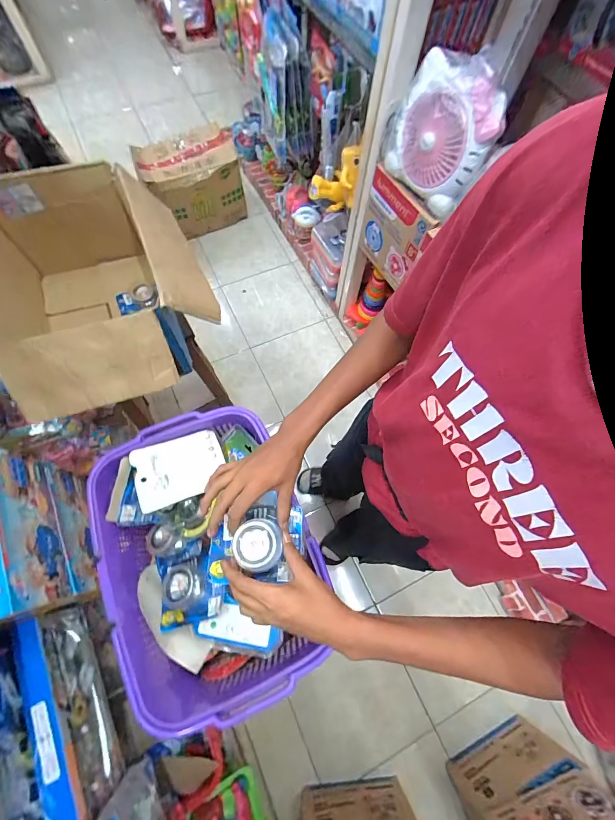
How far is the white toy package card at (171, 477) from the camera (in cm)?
56.1
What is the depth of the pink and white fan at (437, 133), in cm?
80.8
